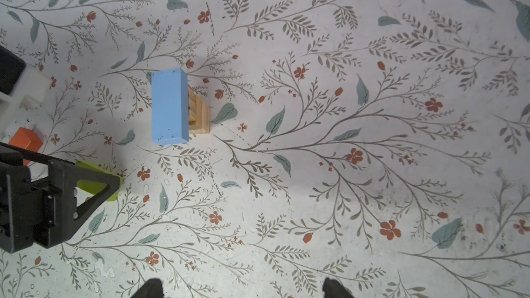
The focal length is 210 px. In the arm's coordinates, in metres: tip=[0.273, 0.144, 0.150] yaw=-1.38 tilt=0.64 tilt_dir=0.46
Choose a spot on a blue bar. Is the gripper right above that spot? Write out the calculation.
Blue bar: pixel (169, 106)
Going straight down, the gripper lands at: (265, 241)
Offset right in the picture ≈ -0.074 m
Offset up in the picture ≈ 0.116 m
Picture right, in the arm's axes = (cos(yaw), sin(yaw)) = (cos(-1.38), sin(-1.38)) = (0.190, -0.982)
Picture up, in the arm's axes = (-sin(yaw), cos(yaw)) = (0.982, 0.190)
Move = offset right · picture right + offset up · picture up = -0.074 · (0.190, -0.982) + 0.116 · (0.982, 0.190) = (0.100, 0.095) m
New position = tip + move = (0.273, 0.144) + (0.100, 0.095) = (0.373, 0.239) m
Length of the move = √(0.100² + 0.095²) = 0.138 m
Lined up (within 0.02 m)? 0.138 ≥ 0.02, so no
